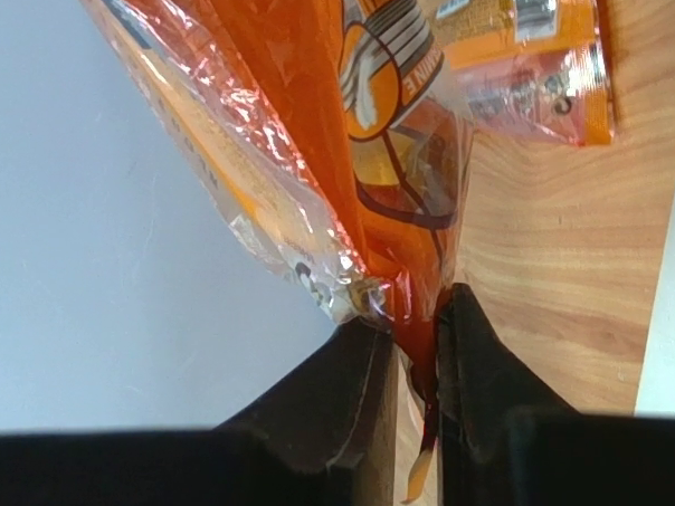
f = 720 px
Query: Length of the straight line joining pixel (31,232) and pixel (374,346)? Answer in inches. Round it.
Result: around 31 in
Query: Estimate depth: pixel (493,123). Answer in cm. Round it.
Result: around 28 cm
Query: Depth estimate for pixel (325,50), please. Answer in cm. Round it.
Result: around 10 cm
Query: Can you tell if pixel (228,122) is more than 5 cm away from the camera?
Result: yes
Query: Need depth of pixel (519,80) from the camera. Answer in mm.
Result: around 248 mm
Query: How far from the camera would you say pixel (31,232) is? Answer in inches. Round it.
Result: around 32 in
